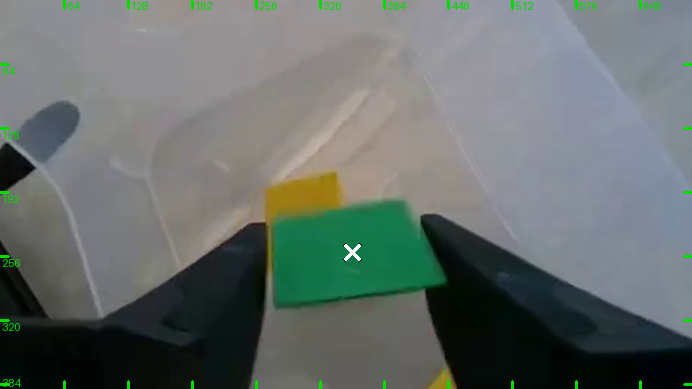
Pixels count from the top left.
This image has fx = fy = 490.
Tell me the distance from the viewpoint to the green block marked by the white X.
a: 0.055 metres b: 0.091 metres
b
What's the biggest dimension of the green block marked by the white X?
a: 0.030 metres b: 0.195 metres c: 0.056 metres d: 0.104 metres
a
